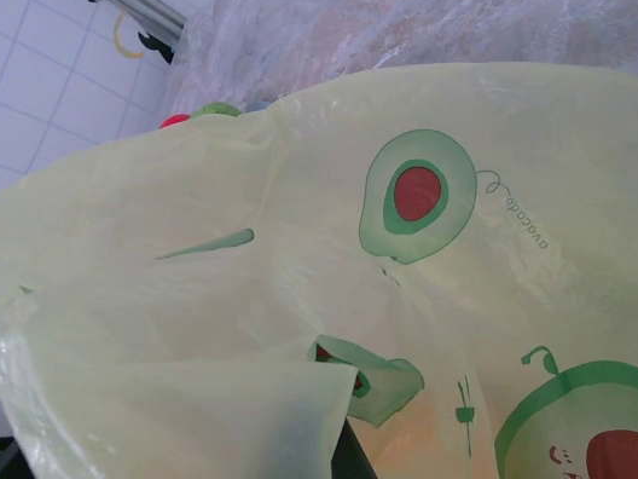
Does the spot at x=162, y=36 sit beyond the 15 inches mark from the camera? Format: JSON
=> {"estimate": true}
Estimate the distance that separates the spot at x=112, y=132 and the spot at x=531, y=319. Give it in inches. Format: JSON
=> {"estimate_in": 28.5}
which one is more distant the spot at x=603, y=190 or the spot at x=112, y=132
Format: JSON
=> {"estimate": "spot at x=112, y=132"}
Depth of the spot at x=570, y=379 from the viewer, in inches? Format: JSON
=> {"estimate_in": 7.7}
